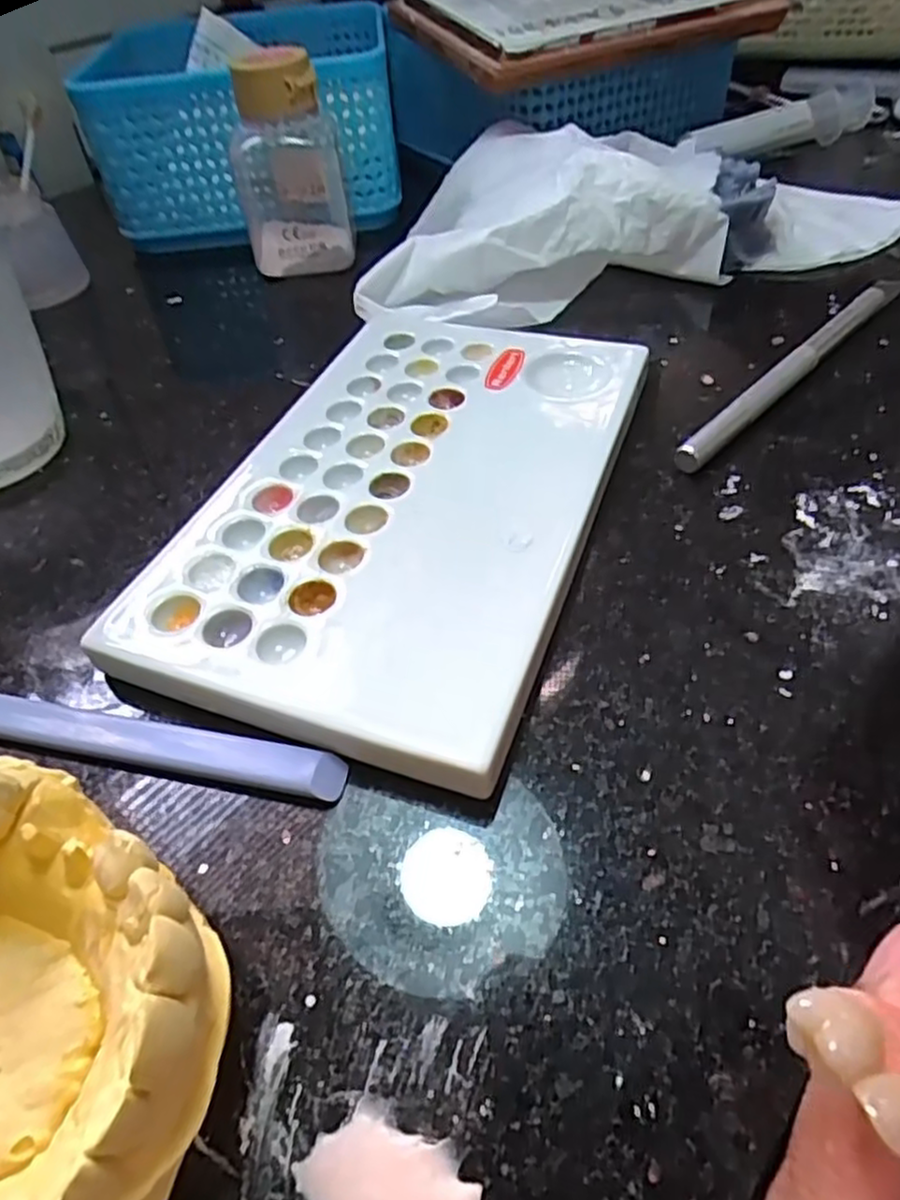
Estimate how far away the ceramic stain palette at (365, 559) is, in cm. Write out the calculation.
Edge pixels: (441, 322), (286, 738)
Physical size ≈ 11.7 cm
Size in pixels = sqrt((441 - 286)^2 + (738 - 322)^2) = 444 px
Focal length ≈ 730 px
Depth = focal length * physical size / size in pixels = 730 * 11.7 / 444 = 19.2 cm
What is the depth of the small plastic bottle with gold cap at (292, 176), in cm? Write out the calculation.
Edge pixels: (266, 48), (307, 276)
Physical size ≈ 9.2 cm
Size in pixels = sqrt((307 - 266)^2 + (276 - 48)^2) = 232 px
Depth = focal length * physical size / size in pixels = 730 * 9.2 / 232 = 28.9 cm
